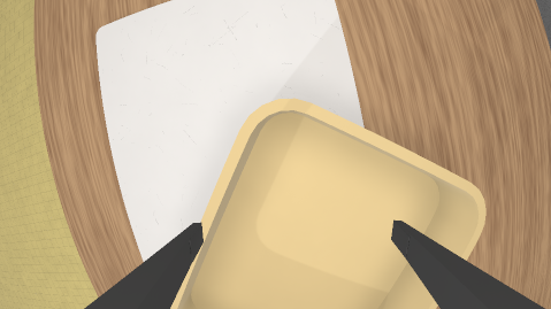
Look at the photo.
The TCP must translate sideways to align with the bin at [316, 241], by 2.3 centimetres right.
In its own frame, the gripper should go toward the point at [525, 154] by 26.8 centimetres right and 2.0 centimetres up.
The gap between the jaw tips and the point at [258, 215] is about 11.1 centimetres.
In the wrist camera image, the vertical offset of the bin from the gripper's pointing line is 5.7 centimetres down.
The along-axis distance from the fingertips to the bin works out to 9.9 centimetres.
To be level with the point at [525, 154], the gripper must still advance 10.3 centimetres.
